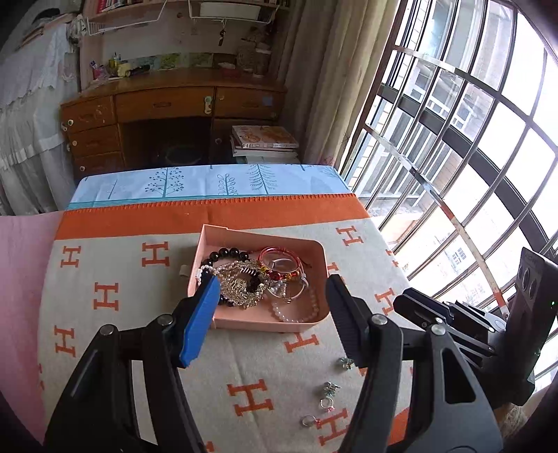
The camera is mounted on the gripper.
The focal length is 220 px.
(1) Along the viewing direction, how far away is the blue sheet at x=209, y=181?
[a] 61.1cm
[b] 42.8cm
Solution: [b] 42.8cm
(2) Along the viewing direction, how far away is the wooden desk at x=174, y=112?
[a] 82.9cm
[b] 38.6cm
Solution: [a] 82.9cm
(3) Along the viewing direction, how far away is the pink tray at x=316, y=248?
[a] 19.4cm
[b] 50.6cm
[c] 12.1cm
[d] 31.4cm
Solution: [d] 31.4cm
